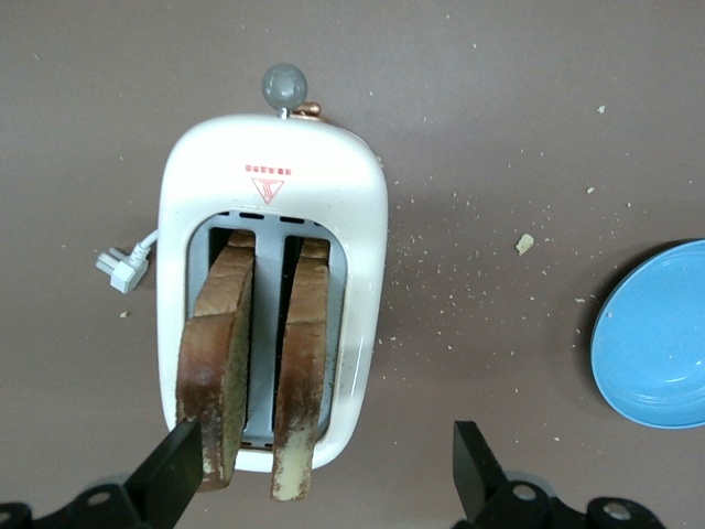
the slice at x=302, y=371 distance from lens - 17 cm
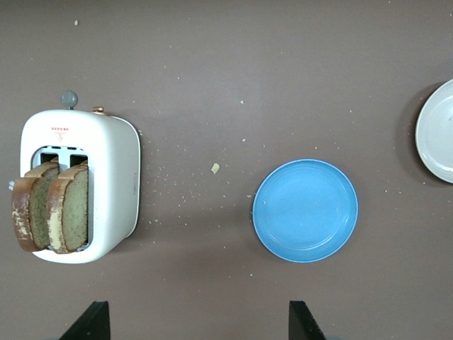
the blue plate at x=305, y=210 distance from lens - 59 cm
